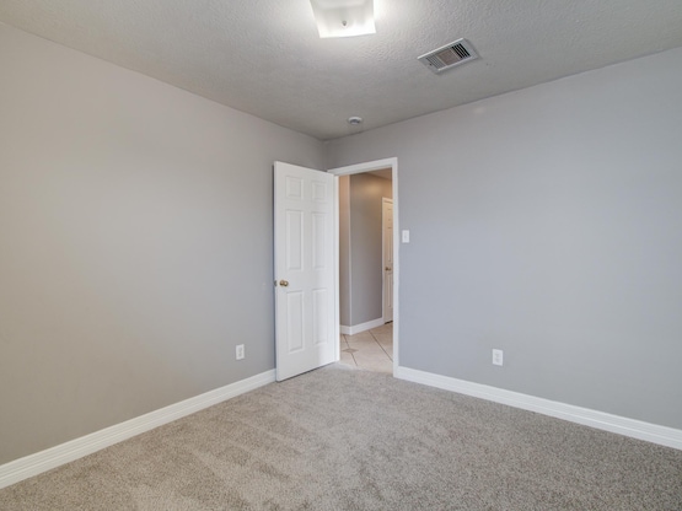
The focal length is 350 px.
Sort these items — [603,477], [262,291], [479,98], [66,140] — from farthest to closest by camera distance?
[262,291], [479,98], [66,140], [603,477]

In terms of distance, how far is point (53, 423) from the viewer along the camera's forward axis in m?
2.14

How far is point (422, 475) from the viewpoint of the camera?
6.20 feet

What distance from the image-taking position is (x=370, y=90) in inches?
105

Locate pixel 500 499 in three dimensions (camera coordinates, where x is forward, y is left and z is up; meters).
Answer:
(1.69, -0.78, -1.19)

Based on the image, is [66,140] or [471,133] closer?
[66,140]

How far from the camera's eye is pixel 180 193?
107 inches

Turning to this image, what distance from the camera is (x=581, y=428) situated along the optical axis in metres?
2.31

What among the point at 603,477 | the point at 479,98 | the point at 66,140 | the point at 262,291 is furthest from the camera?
the point at 262,291

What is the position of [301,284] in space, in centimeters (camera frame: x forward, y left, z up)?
(354, 38, -29)

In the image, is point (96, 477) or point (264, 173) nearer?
point (96, 477)

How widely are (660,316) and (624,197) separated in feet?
2.56

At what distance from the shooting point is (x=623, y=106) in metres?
2.20

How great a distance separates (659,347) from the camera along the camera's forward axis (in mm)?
2107

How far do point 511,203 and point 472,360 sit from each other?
4.36 ft

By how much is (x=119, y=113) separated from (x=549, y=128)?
2979 mm

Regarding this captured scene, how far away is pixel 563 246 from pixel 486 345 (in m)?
0.98

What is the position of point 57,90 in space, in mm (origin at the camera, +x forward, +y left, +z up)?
(2163, 1657, 969)

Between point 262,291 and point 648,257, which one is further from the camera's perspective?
point 262,291

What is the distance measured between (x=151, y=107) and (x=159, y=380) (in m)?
1.93

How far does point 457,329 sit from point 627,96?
203 centimetres

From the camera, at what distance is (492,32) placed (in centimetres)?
194

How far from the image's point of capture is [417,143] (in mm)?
3221
